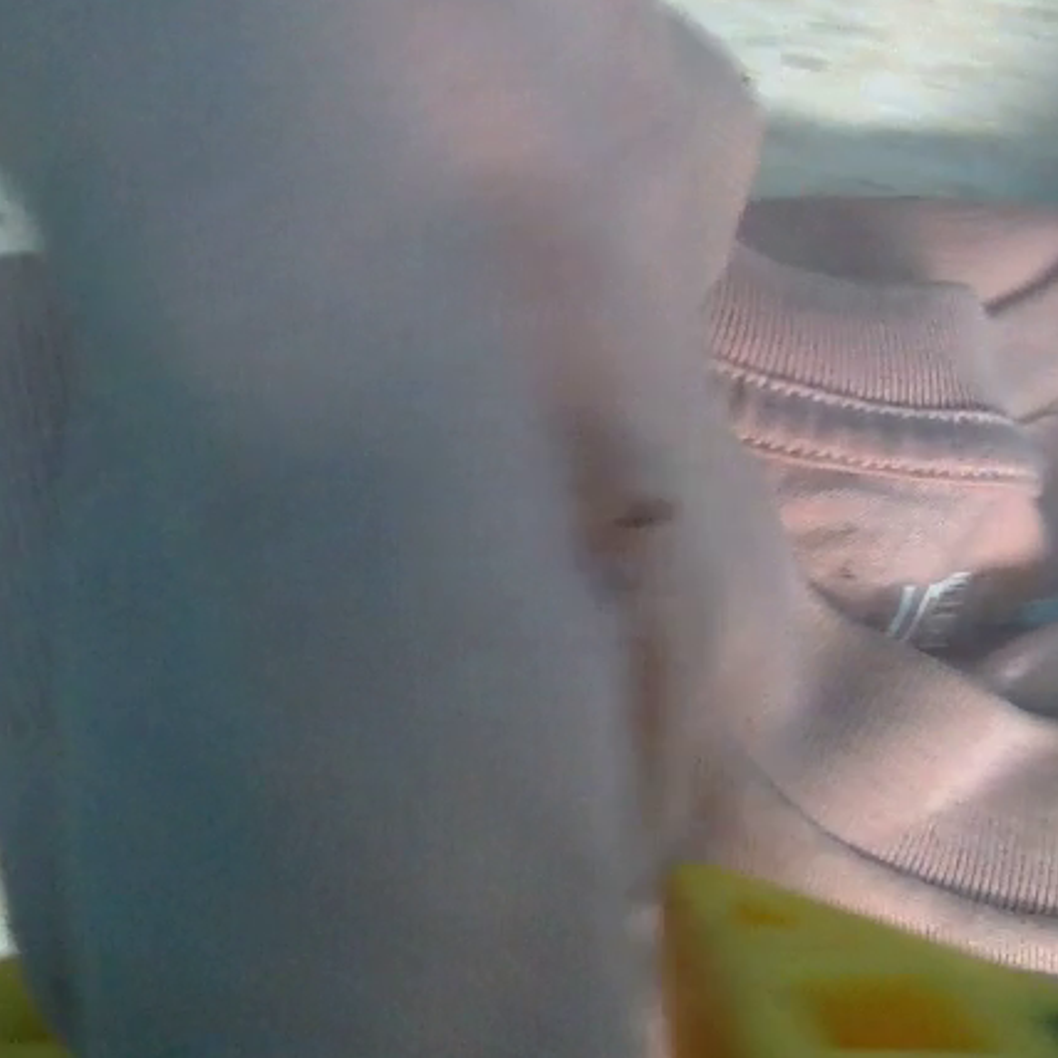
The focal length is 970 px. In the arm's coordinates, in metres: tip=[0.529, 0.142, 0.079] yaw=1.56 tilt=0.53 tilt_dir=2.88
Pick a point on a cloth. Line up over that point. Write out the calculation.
Cloth: pixel (387, 613)
Where the gripper would land: (496, 910)
Gap right in the image ≈ -0.011 m
Gap up in the image ≈ 0.029 m
Image right, in the arm's axes = (cos(yaw), sin(yaw)) = (cos(1.56), sin(1.56)) = (0.011, 1.000)
Image up, in the arm's axes = (-sin(yaw), cos(yaw)) = (-1.000, 0.011)
Move = gap right × image right + gap up × image up = -0.011 × (0.011, 1.000) + 0.029 × (-1.000, 0.011) = (-0.029, -0.011) m
Target = tip + move = (0.529, 0.142) + (-0.029, -0.011) = (0.500, 0.131) m
Distance to move = √((-0.029)² + (-0.011)²) = 0.031 m
Lined up before moving (within 0.02 m)? 0.031 ≥ 0.02, so no
